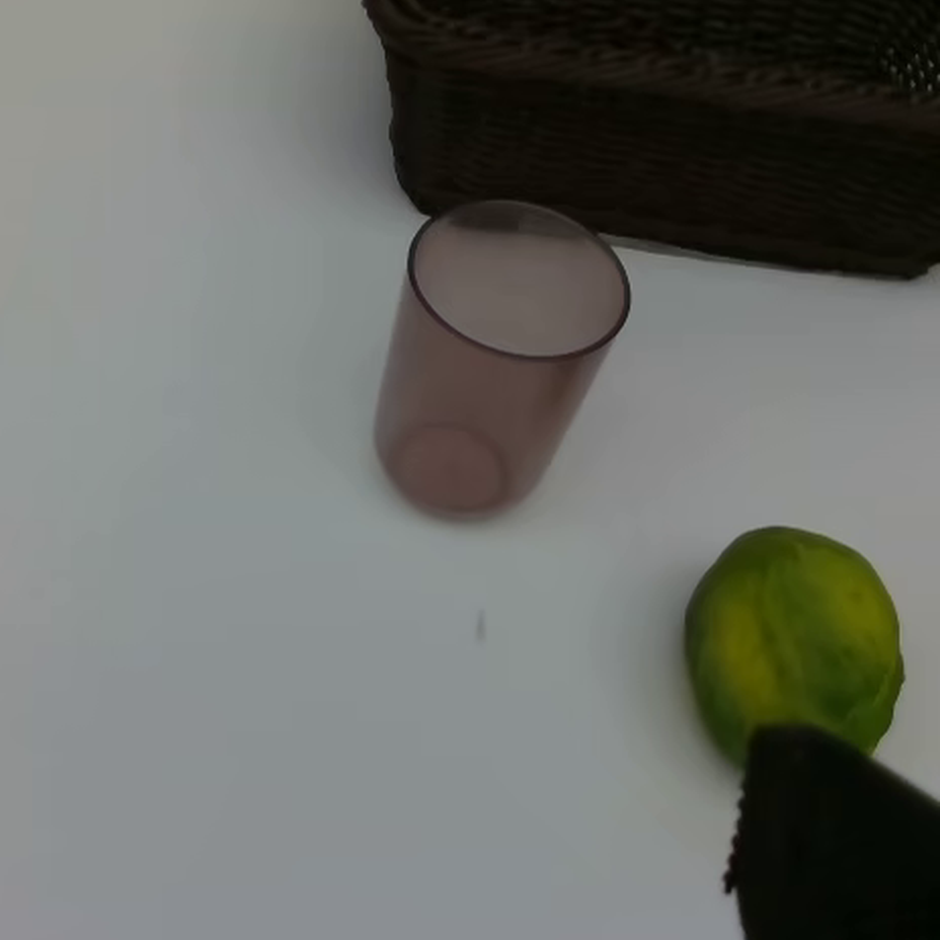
### From the point of view of a person staring straight into this camera, is the green-yellow fruit seen at (793, 635) toward their right or left?
left

### If a text caption were centered exactly between the mauve cup and the green-yellow fruit seen at (793, 635), on which side of the caption would the mauve cup be: left or right?
left

### If the image were displayed upside down on a monitor, which of the mauve cup or the green-yellow fruit seen at (793, 635) would a viewer see further down the screen?
the mauve cup

### Trimming the image upward from its lower edge, which of the mauve cup or the green-yellow fruit seen at (793, 635) is the first to be trimmed off?
the green-yellow fruit

